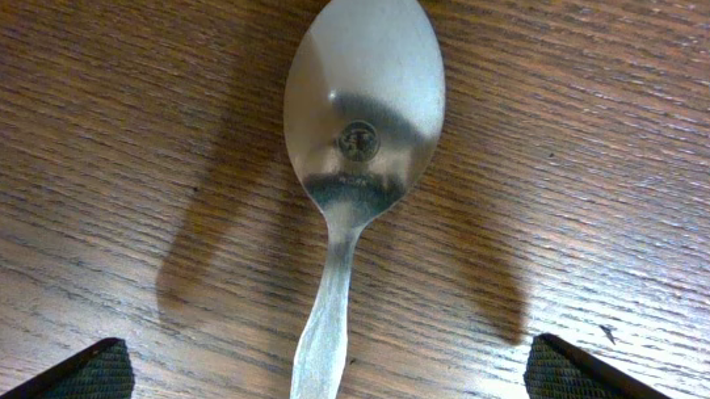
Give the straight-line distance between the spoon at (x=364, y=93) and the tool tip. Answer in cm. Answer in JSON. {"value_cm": 5.8}
